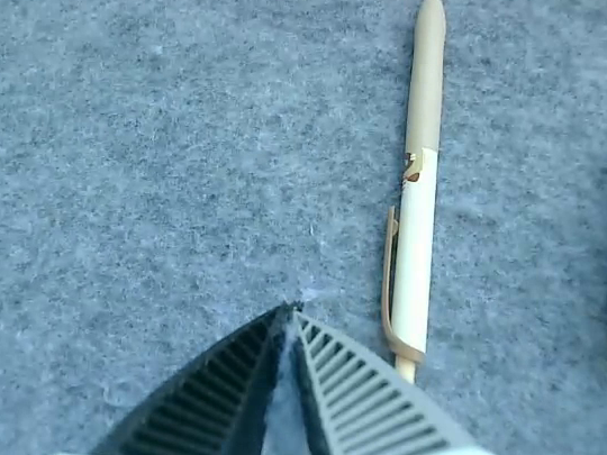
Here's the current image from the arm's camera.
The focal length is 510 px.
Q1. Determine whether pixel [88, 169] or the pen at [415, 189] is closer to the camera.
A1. The pen at [415, 189] is the nearer one.

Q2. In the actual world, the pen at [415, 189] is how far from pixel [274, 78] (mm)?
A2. Around 74mm, point to point.

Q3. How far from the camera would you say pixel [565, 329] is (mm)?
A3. Estimated at 152mm.

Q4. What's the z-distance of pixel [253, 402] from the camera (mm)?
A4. 100mm, roughly.

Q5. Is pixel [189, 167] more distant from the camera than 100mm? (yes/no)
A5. Yes.

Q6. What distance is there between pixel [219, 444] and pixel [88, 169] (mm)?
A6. ~144mm

